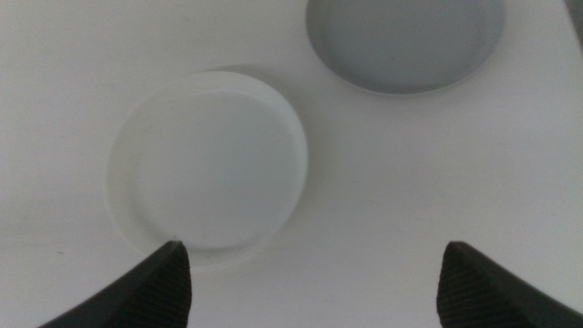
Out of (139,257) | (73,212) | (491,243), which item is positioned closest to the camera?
(491,243)

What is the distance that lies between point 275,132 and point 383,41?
0.143 m

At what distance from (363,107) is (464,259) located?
0.965ft

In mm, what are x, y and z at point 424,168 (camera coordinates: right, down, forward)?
(119, 2, 354)

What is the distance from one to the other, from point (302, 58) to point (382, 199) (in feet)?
0.547

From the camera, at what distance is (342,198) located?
13.90 inches

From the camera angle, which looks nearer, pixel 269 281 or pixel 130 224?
pixel 269 281

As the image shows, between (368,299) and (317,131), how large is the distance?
153 mm

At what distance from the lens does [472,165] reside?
34.9 centimetres

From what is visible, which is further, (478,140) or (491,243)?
(478,140)

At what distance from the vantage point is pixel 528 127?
355 mm

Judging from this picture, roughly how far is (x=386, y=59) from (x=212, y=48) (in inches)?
7.13

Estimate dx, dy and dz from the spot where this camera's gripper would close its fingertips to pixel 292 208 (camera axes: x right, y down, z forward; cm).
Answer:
(-0.1, 0.4, 23.2)

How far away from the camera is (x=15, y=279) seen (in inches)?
14.28

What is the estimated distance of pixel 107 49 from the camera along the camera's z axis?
0.459 metres

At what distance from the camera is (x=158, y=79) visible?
43.2 cm

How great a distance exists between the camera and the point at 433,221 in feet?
1.100

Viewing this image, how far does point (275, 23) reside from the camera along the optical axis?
1.449 feet

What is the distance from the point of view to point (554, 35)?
1.271 feet

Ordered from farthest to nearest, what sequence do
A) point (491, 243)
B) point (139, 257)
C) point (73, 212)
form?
point (73, 212) → point (139, 257) → point (491, 243)

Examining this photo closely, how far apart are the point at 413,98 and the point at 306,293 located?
0.200 meters

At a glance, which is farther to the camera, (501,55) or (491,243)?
(501,55)

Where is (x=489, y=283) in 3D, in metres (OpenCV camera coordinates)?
(0.045, 0.026, 0.091)

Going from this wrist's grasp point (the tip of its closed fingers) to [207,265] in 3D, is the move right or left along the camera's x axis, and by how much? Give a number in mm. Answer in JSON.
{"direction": "left", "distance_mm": 72}

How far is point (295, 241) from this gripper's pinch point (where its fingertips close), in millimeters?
227

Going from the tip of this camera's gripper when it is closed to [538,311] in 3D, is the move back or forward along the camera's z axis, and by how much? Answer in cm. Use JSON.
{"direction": "back", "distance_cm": 3.9}

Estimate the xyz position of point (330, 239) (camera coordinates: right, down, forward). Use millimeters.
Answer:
(37, 61, 341)
